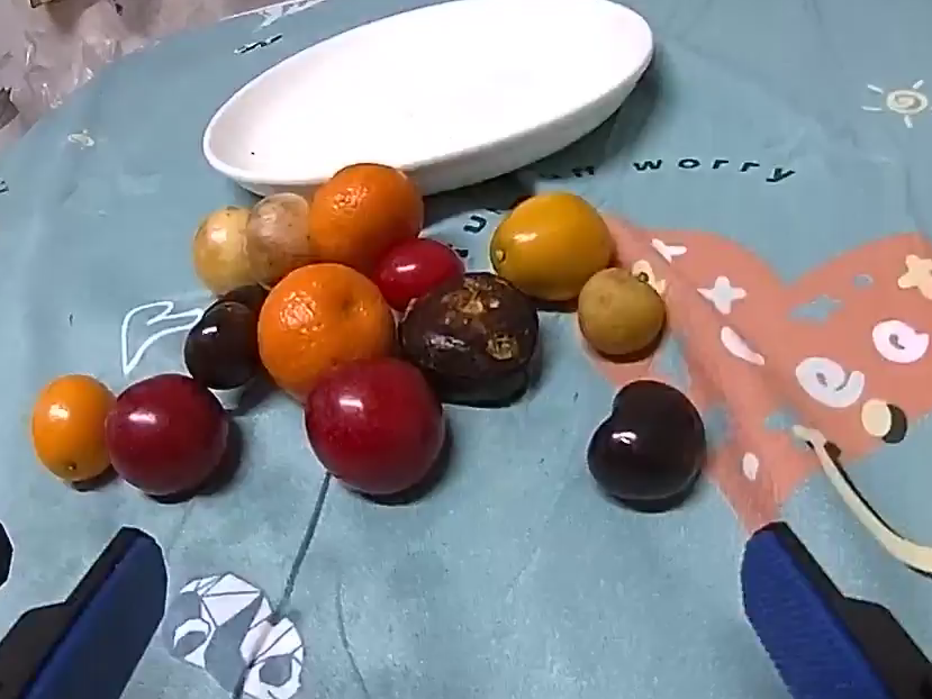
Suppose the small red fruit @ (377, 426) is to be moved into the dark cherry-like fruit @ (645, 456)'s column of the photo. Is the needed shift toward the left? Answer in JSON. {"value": "no"}
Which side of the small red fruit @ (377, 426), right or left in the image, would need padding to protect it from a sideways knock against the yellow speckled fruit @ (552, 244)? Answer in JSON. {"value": "right"}
